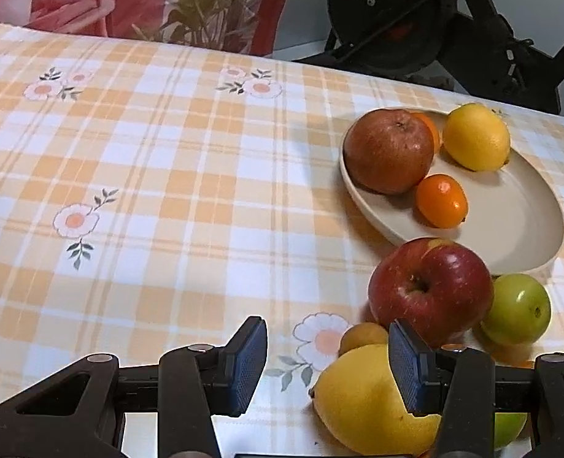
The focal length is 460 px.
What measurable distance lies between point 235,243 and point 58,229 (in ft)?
0.386

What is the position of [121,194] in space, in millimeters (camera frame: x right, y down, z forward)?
(-112, -24, 306)

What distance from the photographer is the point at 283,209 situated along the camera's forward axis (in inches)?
12.69

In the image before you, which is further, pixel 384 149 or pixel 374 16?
pixel 374 16

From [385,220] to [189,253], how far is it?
14.0 centimetres

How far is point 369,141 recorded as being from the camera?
0.312m

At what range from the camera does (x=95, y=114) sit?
14.25 inches

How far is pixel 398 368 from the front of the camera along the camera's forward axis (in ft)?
0.413

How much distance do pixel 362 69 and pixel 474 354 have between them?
4.994 ft

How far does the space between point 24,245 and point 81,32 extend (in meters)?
0.506

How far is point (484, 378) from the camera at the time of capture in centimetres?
8.6

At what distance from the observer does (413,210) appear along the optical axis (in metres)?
0.337

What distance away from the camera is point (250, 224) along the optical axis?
0.307 meters

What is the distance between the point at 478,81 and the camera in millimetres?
1238

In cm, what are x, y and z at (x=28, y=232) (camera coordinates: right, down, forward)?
(-16.6, 0.3, 26.7)

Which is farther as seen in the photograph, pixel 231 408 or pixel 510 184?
pixel 510 184

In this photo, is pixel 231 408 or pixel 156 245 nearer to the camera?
pixel 231 408
